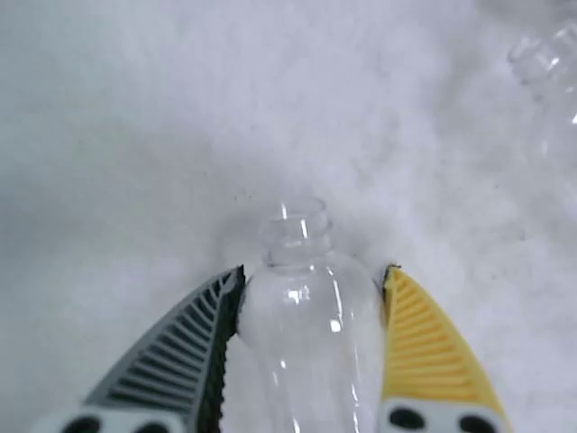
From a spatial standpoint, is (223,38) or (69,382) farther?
(69,382)

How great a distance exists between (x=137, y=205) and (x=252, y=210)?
0.036 metres

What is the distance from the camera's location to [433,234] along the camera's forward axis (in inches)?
5.07

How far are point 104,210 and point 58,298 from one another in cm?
3.8

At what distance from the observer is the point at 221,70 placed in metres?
0.114

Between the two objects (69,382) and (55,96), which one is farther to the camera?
(69,382)

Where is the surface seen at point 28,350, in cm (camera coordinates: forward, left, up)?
(14.7, 9.4, -4.8)

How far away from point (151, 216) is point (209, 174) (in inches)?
0.93

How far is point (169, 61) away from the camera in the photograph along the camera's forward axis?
0.374ft

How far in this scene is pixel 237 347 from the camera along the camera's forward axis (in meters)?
0.137

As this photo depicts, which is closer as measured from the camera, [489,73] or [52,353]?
[489,73]

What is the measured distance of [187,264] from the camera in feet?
0.439

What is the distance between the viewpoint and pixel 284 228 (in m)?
0.124

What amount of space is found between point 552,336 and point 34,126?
180 mm

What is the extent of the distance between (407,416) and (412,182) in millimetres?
70

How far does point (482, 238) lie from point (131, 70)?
0.117 meters

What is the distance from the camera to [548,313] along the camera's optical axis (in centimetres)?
13.7

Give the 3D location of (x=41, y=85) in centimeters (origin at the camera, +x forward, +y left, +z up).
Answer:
(11.7, 7.1, 3.8)

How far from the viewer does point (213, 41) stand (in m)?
0.112

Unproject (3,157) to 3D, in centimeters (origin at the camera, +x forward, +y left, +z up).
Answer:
(12.4, 8.7, 1.9)

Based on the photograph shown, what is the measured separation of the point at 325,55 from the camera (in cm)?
11.3
